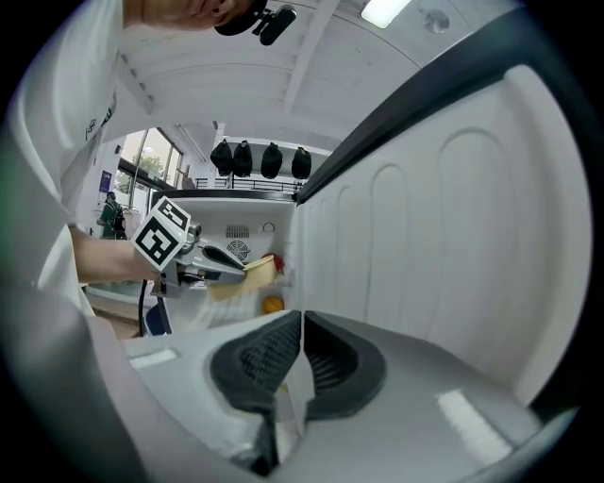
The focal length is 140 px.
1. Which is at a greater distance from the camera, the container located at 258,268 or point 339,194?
the container located at 258,268
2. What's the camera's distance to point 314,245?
0.259 metres
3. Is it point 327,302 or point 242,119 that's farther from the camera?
point 242,119
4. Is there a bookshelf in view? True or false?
false
